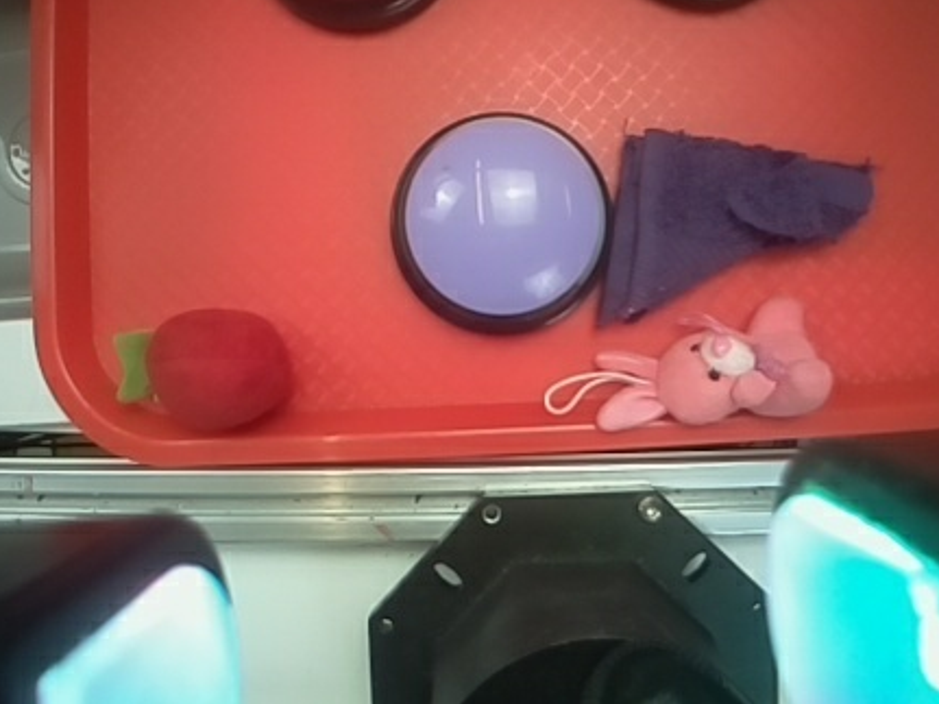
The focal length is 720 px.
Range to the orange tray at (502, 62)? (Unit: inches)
11.4
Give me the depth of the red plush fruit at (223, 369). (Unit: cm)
24.3
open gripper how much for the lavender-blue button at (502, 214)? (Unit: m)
0.076
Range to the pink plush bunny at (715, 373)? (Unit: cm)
25.7
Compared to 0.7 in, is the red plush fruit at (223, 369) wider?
yes
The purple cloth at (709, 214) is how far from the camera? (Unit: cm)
27.5
